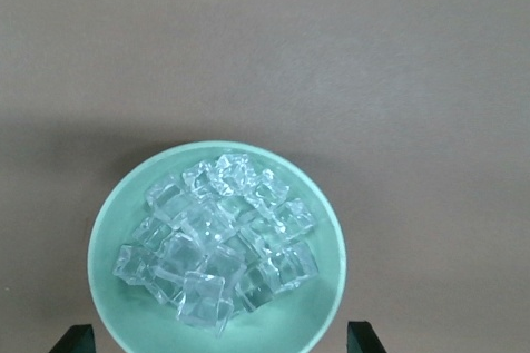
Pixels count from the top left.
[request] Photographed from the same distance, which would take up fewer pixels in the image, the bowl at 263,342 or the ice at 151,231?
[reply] the ice
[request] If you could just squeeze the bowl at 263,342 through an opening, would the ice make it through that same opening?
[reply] yes
